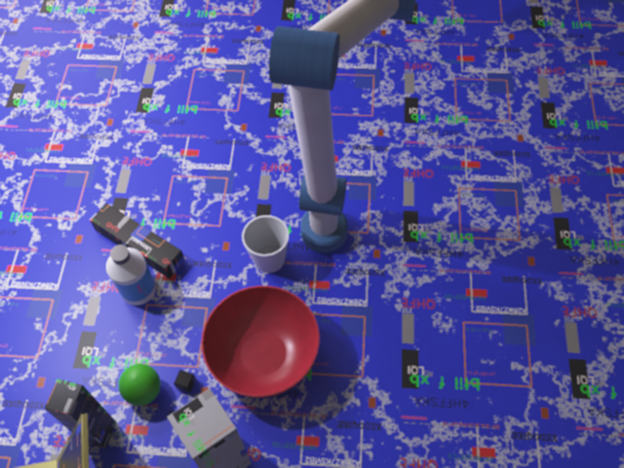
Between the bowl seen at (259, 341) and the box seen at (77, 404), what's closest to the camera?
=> box
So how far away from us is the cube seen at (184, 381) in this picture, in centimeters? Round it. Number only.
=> 119
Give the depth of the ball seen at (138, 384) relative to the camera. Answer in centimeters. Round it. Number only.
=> 115
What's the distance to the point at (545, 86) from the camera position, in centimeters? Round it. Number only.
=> 152
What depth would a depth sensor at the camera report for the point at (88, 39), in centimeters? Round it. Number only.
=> 162
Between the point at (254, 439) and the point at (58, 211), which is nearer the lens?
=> point at (254, 439)
